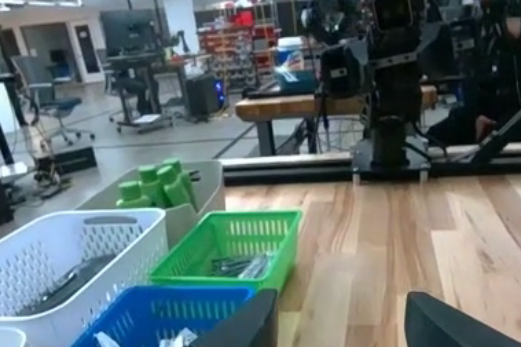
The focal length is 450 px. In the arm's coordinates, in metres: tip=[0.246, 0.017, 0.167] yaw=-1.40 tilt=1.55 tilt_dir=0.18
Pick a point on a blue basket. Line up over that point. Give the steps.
Blue basket: pixel (151, 311)
Where the gripper would land: below the image
Offset right in the image ≈ -0.151 m
Offset up in the image ≈ 0.230 m
Image right, in the arm's axes = (cos(yaw), sin(yaw)) = (cos(-1.40), sin(-1.40)) = (0.170, -0.985)
Image up, in the arm's axes = (-sin(yaw), cos(yaw)) = (0.985, 0.170)
Move = offset right × image right + offset up × image up = -0.151 × (0.170, -0.985) + 0.230 × (0.985, 0.170) = (0.201, 0.188) m
Goal = tip + move = (0.246, 0.017) + (0.201, 0.188) = (0.447, 0.205) m
Length of the move = √(0.201² + 0.188²) = 0.275 m
Already lined up (within 0.02 m)? 0.275 ≥ 0.02, so no
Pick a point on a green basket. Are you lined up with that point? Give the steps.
Green basket: pixel (252, 232)
Where the gripper would land: below the image
Offset right in the image ≈ -0.083 m
Offset up in the image ≈ 0.385 m
Image right, in the arm's axes = (cos(yaw), sin(yaw)) = (cos(-1.40), sin(-1.40)) = (0.170, -0.985)
Image up, in the arm's axes = (-sin(yaw), cos(yaw)) = (0.985, 0.170)
Move = offset right × image right + offset up × image up = -0.083 × (0.170, -0.985) + 0.385 × (0.985, 0.170) = (0.365, 0.147) m
Goal = tip + move = (0.246, 0.017) + (0.365, 0.147) = (0.611, 0.164) m
Length of the move = √(0.365² + 0.147²) = 0.393 m
Lined up (within 0.02 m)? 0.393 ≥ 0.02, so no
